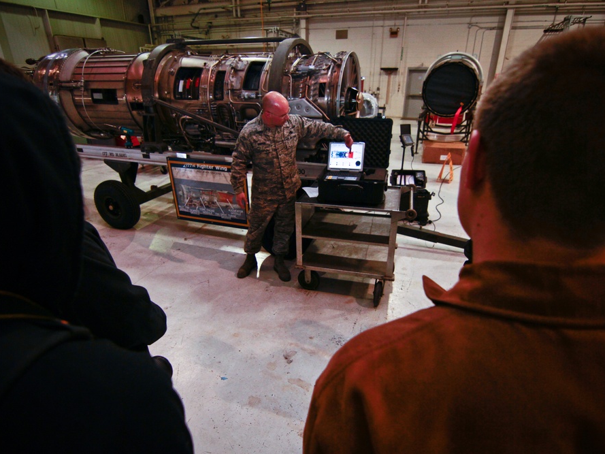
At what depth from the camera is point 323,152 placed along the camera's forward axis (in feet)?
10.6

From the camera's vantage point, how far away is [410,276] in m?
3.01

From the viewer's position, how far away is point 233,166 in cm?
279

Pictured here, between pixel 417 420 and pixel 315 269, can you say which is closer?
pixel 417 420

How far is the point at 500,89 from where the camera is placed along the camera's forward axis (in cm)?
48

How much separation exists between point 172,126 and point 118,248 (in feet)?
5.16

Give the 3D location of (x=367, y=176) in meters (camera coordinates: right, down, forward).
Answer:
(0.52, -0.40, 2.57)

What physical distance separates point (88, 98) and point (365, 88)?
33.7 ft

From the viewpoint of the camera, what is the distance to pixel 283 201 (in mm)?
2858

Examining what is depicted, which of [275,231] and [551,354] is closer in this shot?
[551,354]

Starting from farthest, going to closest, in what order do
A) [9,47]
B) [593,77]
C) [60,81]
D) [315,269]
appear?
[9,47]
[60,81]
[315,269]
[593,77]

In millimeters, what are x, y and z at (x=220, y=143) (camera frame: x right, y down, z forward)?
(-893, -916, 3527)

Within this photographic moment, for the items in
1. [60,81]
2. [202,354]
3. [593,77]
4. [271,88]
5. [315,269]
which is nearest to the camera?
[593,77]

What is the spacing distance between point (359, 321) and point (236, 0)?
42.6 feet

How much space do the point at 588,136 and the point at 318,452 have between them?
0.62 metres

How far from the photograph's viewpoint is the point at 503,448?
43 centimetres

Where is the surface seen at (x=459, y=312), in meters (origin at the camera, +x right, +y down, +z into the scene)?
(0.24, 0.13, 0.47)

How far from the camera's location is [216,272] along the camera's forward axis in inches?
123

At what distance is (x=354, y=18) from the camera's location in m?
10.8

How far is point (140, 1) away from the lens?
12349mm

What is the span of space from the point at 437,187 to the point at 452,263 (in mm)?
2439

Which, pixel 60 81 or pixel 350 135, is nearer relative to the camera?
pixel 350 135

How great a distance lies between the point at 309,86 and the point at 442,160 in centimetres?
443
